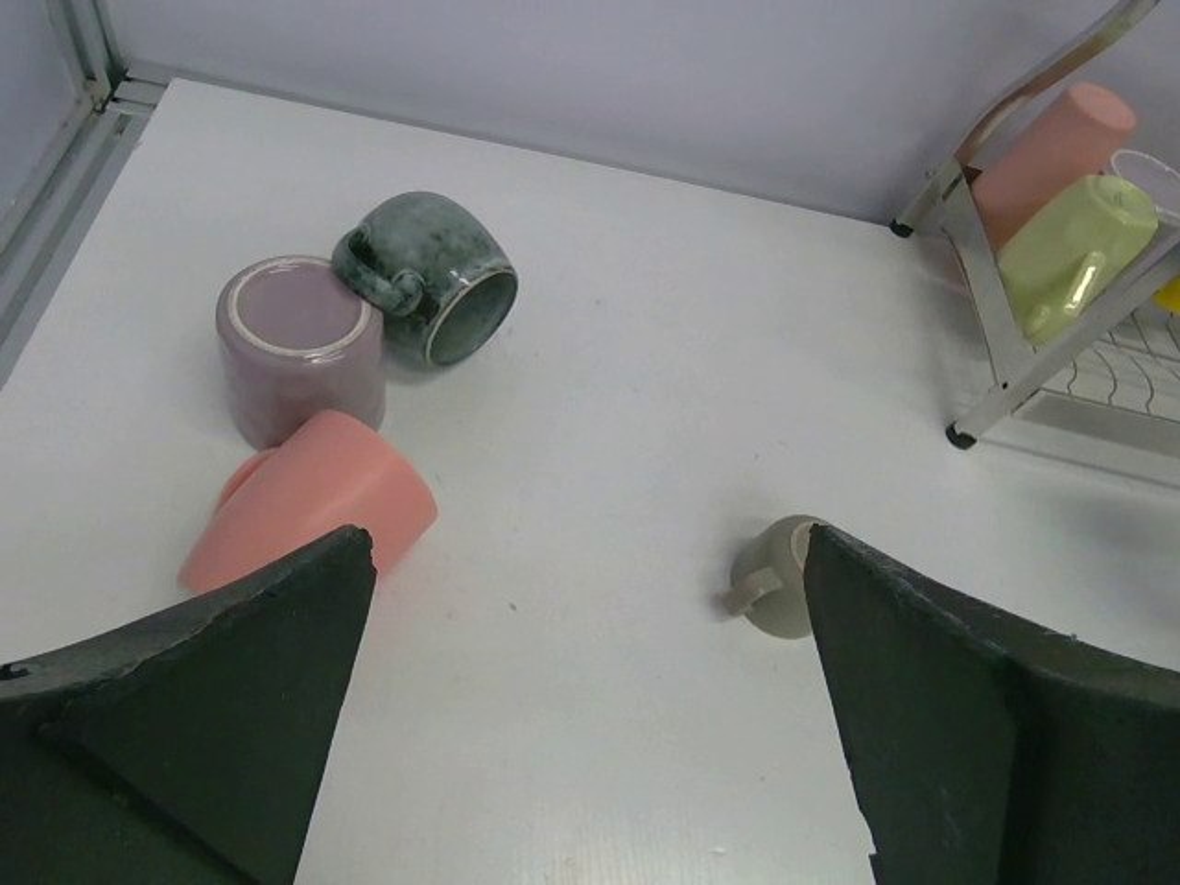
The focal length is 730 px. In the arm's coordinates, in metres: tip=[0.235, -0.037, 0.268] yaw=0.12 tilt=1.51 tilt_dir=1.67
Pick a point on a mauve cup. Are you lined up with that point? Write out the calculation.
Mauve cup: at (301, 340)
Where the gripper would land if lowered straight down: (454, 782)
Error right in the picture ≈ -0.108 m
Error up in the picture ≈ 0.182 m
Picture right, in the arm's axes = (cos(yaw), sin(yaw)) = (cos(0.12), sin(0.12)) = (0.993, 0.120)
Picture up, in the arm's axes = (-sin(yaw), cos(yaw)) = (-0.120, 0.993)
Move = error right * picture right + error up * picture up = -0.108 * (0.993, 0.120) + 0.182 * (-0.120, 0.993) = (-0.129, 0.168) m
New position = tip + move = (0.235, -0.037) + (-0.129, 0.168) = (0.106, 0.131) m
Distance to move = sqrt((-0.129)^2 + 0.168^2) = 0.212 m
Lined up (within 0.02 m)? 0.212 >= 0.02, so no
